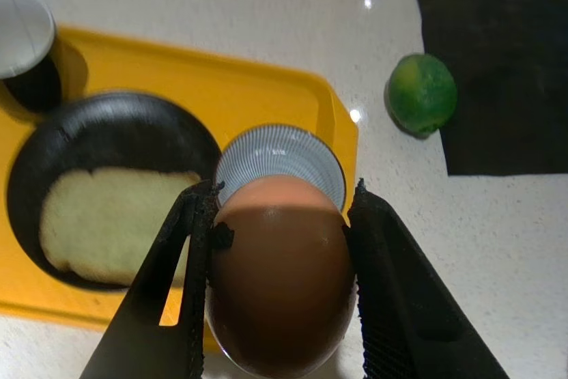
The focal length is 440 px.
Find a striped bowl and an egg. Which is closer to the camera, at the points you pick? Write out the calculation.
Striped bowl: pixel (252, 156), depth ≈ 40.4 cm
Egg: pixel (278, 276), depth ≈ 10.9 cm
Compare the depths: 10.9 < 40.4
Answer: egg
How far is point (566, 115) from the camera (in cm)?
51.5
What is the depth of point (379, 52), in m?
0.515
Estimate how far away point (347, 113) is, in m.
0.455
